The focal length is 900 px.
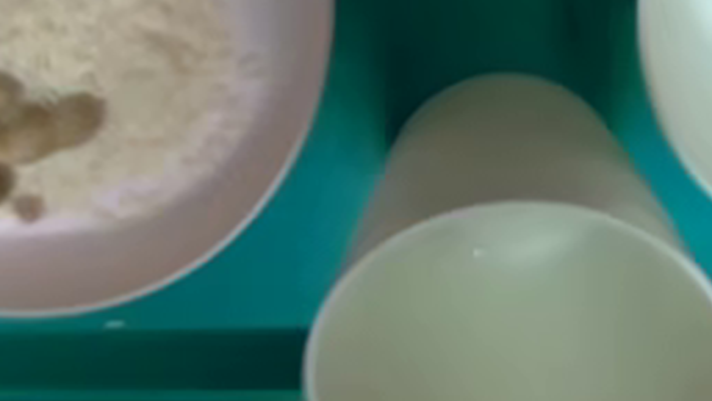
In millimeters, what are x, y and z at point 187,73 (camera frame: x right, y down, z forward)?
(-41, -31, 220)

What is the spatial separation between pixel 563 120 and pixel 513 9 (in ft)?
0.120

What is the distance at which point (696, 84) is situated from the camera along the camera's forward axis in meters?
0.185

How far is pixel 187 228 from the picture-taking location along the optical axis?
0.769 ft

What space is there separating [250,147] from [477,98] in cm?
5.7

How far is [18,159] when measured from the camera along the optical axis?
0.711 ft

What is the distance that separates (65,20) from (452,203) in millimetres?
111

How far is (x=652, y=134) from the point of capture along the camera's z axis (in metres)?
0.225

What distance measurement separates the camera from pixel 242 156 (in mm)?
226

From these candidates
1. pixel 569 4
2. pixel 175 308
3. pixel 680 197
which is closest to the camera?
pixel 569 4

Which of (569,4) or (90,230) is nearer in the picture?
(569,4)

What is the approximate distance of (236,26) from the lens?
215 mm

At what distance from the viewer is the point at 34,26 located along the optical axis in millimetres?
209

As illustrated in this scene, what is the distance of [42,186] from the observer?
0.240m

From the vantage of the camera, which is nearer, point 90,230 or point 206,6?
point 206,6

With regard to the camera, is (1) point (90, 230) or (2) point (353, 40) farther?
(1) point (90, 230)

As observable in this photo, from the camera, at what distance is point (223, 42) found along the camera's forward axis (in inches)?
8.53

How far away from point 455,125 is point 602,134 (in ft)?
0.108

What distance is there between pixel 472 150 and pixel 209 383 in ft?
0.420

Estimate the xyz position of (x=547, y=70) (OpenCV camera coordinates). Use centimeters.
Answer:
(4.7, -3.2, 22.0)

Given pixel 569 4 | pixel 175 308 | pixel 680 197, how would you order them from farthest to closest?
pixel 175 308
pixel 680 197
pixel 569 4

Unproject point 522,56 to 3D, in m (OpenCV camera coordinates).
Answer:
(0.041, -0.035, 0.219)
